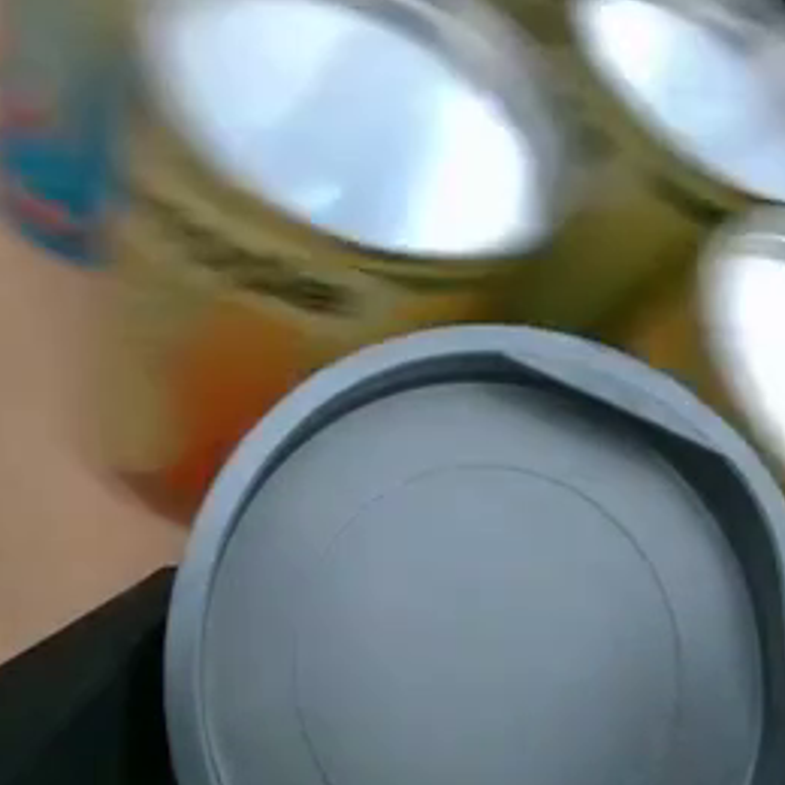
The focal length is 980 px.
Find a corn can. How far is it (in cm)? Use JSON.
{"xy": [342, 140], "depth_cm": 14.6}
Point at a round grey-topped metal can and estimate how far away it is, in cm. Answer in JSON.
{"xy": [499, 698], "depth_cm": 9.3}
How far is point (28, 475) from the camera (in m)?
0.20
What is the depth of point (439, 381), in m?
0.10
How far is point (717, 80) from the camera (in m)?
0.19
